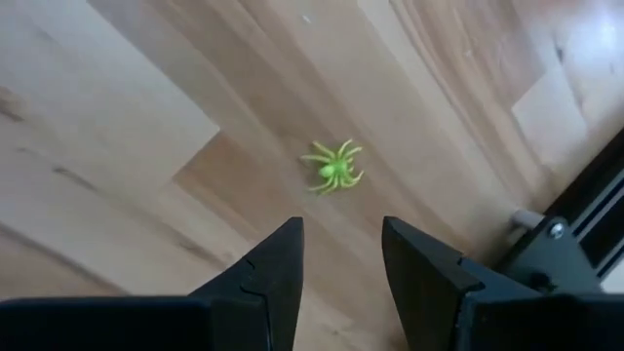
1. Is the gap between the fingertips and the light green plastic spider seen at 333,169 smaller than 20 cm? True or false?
True.
